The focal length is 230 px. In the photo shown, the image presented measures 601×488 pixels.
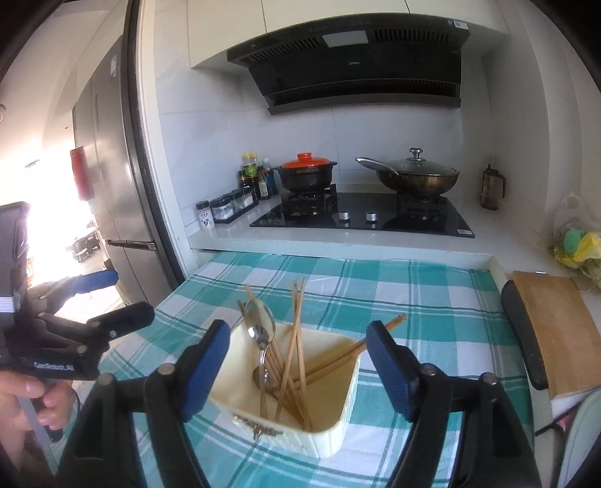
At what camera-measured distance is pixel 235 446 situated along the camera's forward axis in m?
0.24

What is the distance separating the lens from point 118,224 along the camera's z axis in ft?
3.16

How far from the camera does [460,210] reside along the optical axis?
727mm

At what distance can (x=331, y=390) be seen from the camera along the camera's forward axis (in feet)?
0.79

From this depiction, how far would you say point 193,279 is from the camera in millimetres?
656

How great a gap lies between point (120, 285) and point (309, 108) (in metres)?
1.82

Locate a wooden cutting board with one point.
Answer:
[555, 330]

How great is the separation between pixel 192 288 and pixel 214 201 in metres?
0.41

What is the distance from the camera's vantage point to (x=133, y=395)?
0.06 metres

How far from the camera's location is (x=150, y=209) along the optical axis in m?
0.74

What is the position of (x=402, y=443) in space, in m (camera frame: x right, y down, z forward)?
(0.138, 0.241, 0.208)

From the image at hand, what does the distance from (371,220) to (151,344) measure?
69.0cm

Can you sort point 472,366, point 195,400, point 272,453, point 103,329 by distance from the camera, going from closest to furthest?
point 195,400
point 103,329
point 272,453
point 472,366

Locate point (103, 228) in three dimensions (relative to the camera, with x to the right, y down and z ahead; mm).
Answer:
(-1275, -207, 1116)

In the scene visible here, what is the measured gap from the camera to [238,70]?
863mm

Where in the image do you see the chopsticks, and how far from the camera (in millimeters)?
(296, 336), 275 millimeters

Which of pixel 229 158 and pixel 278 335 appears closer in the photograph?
pixel 278 335

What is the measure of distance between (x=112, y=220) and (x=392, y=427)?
1.46 m

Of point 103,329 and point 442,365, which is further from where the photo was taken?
point 442,365
